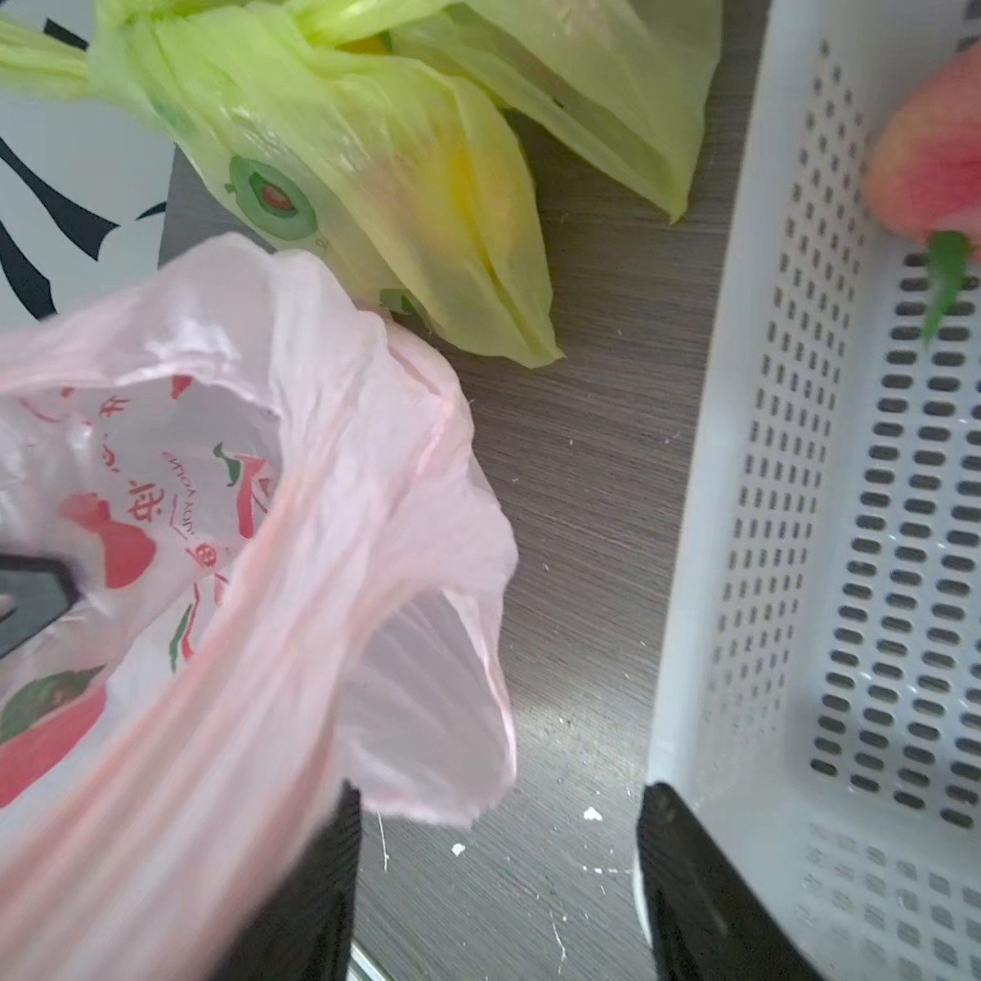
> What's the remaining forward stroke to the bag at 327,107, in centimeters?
18.9 cm
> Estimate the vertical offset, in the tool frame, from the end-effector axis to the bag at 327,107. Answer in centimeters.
up: 11.8 cm
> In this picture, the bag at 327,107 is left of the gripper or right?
left
